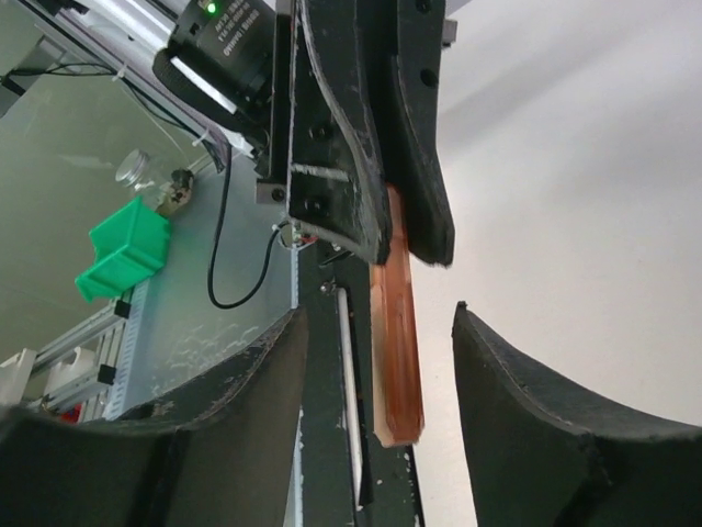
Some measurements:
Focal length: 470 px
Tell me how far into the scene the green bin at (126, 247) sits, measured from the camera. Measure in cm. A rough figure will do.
The camera is 79 centimeters from the green bin at (126, 247).
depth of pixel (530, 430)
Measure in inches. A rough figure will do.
The camera is 3 inches from pixel (530, 430).
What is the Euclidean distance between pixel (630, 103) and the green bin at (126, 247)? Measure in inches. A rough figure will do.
Somewhere around 29 inches.
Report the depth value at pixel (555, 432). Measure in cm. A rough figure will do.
Roughly 6 centimeters.
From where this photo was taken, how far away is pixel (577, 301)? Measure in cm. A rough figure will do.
About 38 centimeters from the camera.
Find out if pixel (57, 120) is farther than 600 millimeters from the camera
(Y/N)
Y
